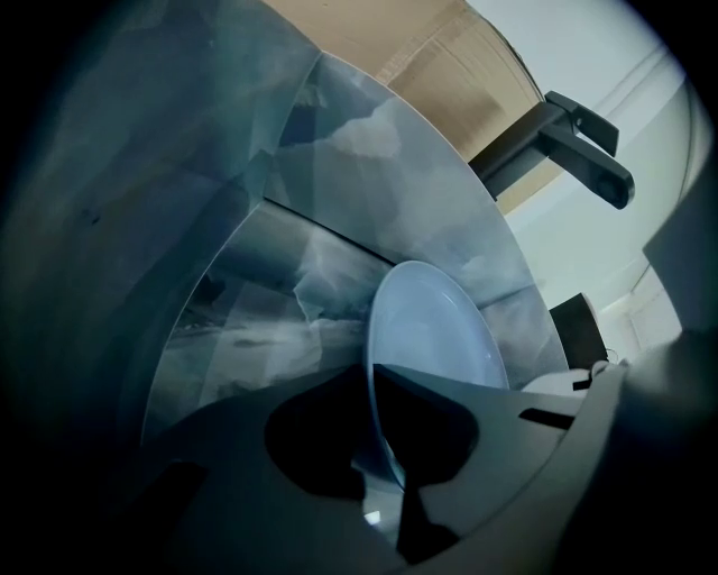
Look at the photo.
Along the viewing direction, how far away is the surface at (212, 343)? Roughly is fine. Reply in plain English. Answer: About 73 millimeters.
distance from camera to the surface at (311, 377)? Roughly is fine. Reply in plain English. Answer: 96 millimeters, roughly.
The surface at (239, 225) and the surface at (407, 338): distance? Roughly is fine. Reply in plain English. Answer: 183 millimeters
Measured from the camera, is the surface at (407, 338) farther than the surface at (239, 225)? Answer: Yes.
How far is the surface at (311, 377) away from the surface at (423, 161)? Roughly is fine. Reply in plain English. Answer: It comes to 176 millimeters.
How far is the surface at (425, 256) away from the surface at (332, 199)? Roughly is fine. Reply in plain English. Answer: The distance is about 125 millimeters.
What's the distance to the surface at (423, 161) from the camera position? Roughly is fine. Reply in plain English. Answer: That's 112 millimeters.
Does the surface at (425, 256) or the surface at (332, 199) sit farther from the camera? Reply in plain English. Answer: The surface at (425, 256) is the farther one.
